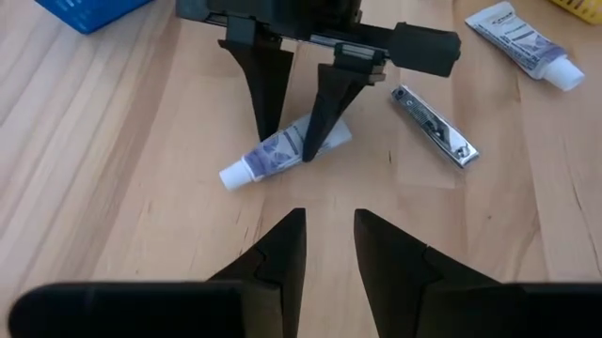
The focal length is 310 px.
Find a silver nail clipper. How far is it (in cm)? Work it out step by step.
Position in the image: (444, 134)
Edges: (397, 88), (470, 161)
Apparent size = √((470 − 397)² + (161 − 88)²) = 103 px
Real size ≈ 7.8 cm
Depth = focal length × real size / apparent size = 310 × 7.8 / 103 = 23.5 cm
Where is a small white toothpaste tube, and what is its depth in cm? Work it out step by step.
Position in the image: (540, 56)
Edges: (515, 60), (538, 32)
Apparent size = √((538 − 515)² + (60 − 32)²) = 36 px
Real size ≈ 2.8 cm
Depth = focal length × real size / apparent size = 310 × 2.8 / 36 = 24.1 cm
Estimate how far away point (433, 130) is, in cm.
22.1
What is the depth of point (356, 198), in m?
0.22
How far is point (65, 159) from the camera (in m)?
0.25
